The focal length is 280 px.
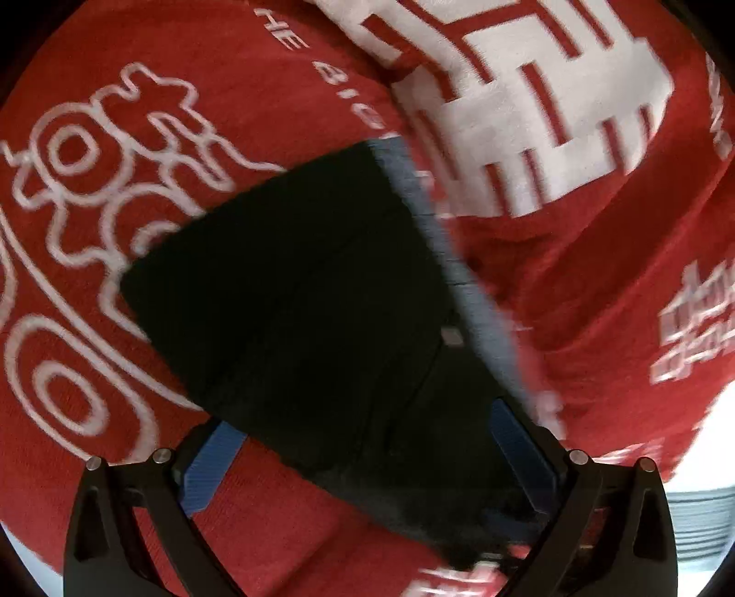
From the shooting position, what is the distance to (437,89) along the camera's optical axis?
21.2 centimetres

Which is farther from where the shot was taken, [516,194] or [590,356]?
[590,356]

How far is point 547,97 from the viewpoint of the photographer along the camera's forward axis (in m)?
0.169

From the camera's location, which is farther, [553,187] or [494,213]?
[494,213]

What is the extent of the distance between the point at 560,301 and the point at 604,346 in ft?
0.441

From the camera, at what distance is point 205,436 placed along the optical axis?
0.249ft

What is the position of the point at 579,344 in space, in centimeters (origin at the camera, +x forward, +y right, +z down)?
(36.9, 33.9, 5.2)

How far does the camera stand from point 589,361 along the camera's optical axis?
37.5cm

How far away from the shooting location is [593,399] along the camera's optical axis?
1.369ft

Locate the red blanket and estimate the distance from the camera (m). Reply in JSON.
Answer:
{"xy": [574, 285], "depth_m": 0.301}

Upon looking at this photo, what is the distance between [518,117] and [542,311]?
0.879 ft

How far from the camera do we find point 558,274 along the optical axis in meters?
0.300

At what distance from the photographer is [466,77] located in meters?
0.183

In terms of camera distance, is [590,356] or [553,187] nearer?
[553,187]

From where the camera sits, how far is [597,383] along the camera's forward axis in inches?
15.33

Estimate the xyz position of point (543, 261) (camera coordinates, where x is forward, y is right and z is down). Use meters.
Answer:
(0.293, 0.209, -0.061)

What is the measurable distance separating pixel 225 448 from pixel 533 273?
0.361m

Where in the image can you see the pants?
(299, 299)

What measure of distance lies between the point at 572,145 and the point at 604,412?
524mm
